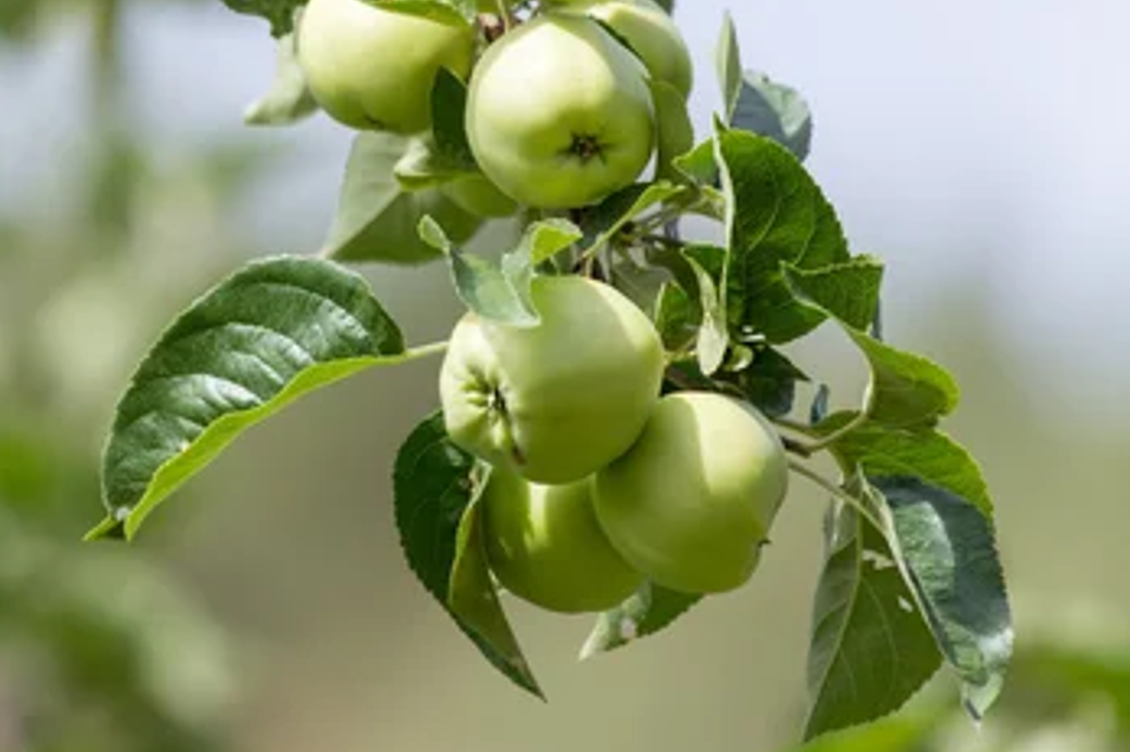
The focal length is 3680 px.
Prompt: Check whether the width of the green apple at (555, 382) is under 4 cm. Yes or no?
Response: no

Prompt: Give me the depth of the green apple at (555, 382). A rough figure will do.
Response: around 86 cm

